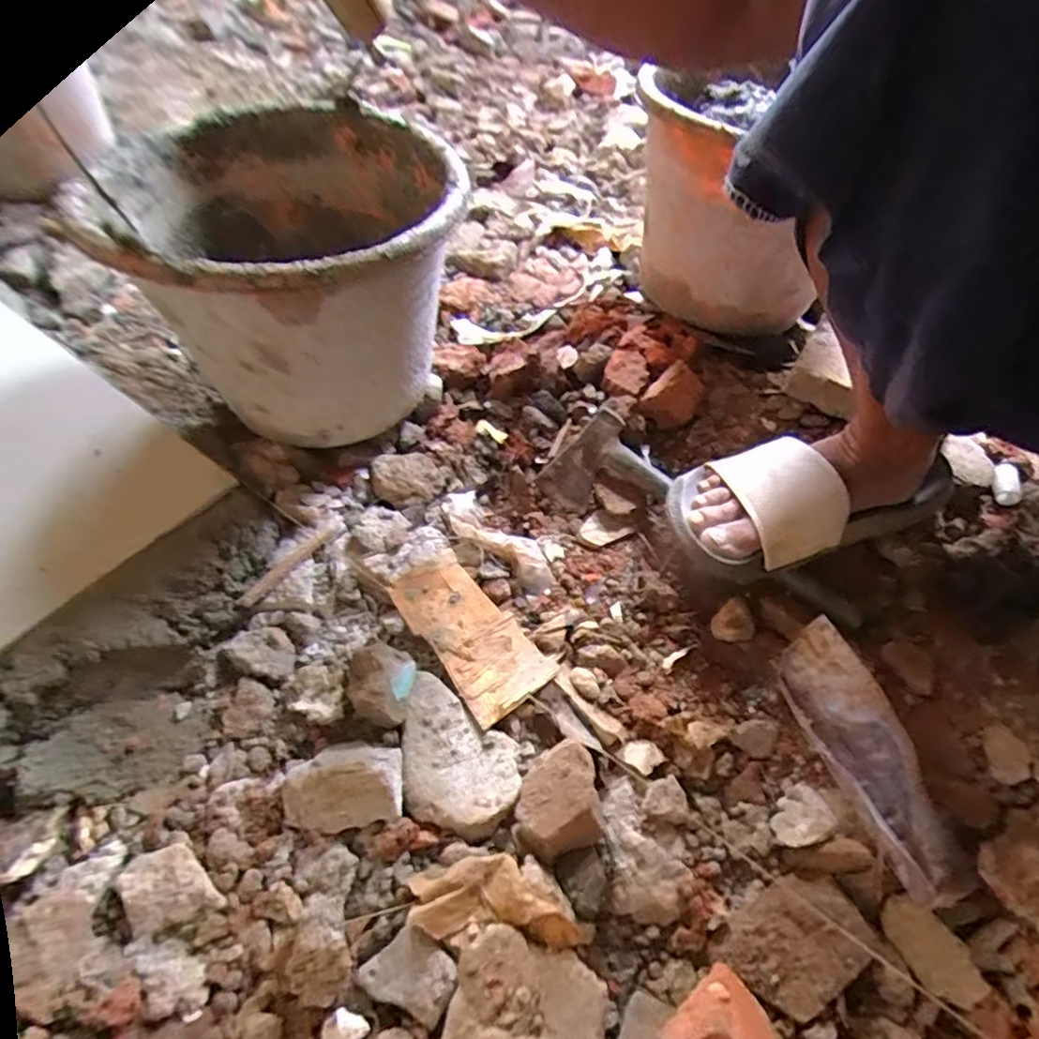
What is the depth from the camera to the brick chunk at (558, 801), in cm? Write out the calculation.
Edge pixels: (557, 744), (556, 859)
Physical span across the view ≈ 7.5 cm
Span in the image = √((557 - 556)² + (859 - 744)²) = 115 px
Focal length ≈ 580 px
Distance = focal length × physical span / span in the image = 580 × 7.5 / 115 = 37.8 cm
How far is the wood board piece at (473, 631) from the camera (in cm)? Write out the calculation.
Edge pixels: (417, 566), (520, 705)
Physical span across the view ≈ 13.5 cm
Span in the image = √((520 - 417)² + (705 - 566)²) = 173 px
Distance = focal length × physical span / span in the image = 580 × 13.5 / 173 = 45.3 cm
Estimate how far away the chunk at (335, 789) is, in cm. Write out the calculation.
Edge pixels: (281, 789), (402, 789)
Physical span across the view ≈ 7.9 cm
Span in the image = 402 - 281 = 121 px
Distance = focal length × physical span / span in the image = 580 × 7.9 / 121 = 37.9 cm
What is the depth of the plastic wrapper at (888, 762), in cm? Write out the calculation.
Edge pixels: (794, 637), (962, 898)
Physical span across the view ≈ 20.9 cm
Span in the image = √((962 - 794)² + (898 - 637)²) = 310 px
Distance = focal length × physical span / span in the image = 580 × 20.9 / 310 = 39.1 cm
